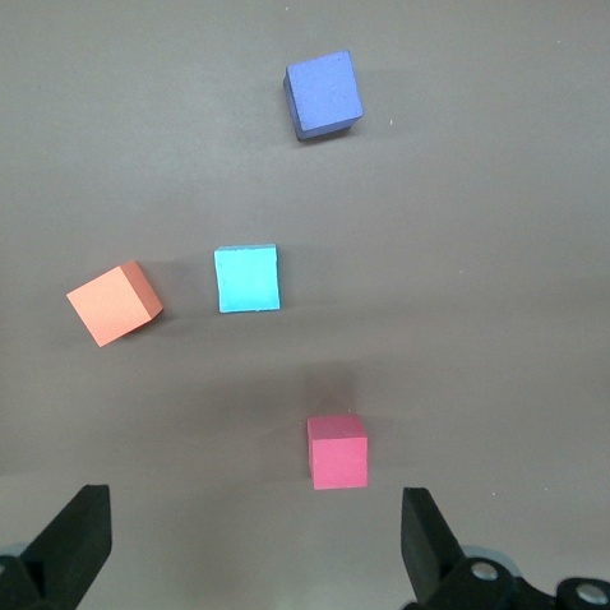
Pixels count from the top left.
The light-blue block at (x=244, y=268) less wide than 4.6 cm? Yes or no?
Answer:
no
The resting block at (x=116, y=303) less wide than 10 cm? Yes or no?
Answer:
yes
